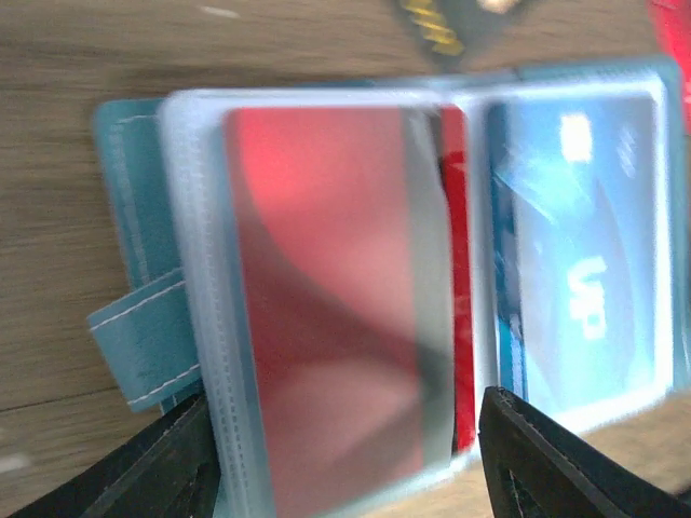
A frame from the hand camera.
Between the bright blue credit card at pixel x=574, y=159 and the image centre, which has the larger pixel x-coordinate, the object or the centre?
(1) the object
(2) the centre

1

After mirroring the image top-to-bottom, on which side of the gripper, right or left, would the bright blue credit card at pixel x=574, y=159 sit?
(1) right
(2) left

1

